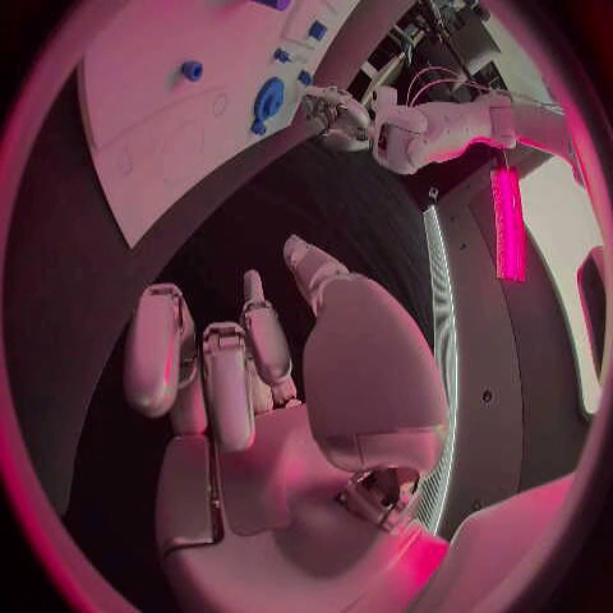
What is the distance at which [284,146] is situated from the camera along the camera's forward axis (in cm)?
41.2

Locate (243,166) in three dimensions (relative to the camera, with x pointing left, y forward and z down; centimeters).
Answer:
(12.1, 30.2, -23.3)

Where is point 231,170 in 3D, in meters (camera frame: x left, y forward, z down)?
(0.133, 0.275, -0.209)

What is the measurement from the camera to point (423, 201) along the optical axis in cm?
229.6

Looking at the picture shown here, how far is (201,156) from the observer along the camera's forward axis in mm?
165

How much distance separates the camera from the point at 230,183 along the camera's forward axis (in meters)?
0.300

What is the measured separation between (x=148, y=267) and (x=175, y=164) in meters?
0.135

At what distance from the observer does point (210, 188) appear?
247mm

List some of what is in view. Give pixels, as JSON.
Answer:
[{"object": "board", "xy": [142, 116]}]

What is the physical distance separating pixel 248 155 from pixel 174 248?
20.4cm

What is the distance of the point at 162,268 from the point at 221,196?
158 millimetres

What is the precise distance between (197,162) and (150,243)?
0.349 ft

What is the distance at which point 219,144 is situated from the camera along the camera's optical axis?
18.0 centimetres

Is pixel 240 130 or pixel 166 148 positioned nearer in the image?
pixel 166 148

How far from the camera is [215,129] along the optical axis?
0.501 feet

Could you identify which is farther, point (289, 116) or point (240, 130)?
point (289, 116)

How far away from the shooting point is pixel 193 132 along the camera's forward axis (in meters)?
0.126
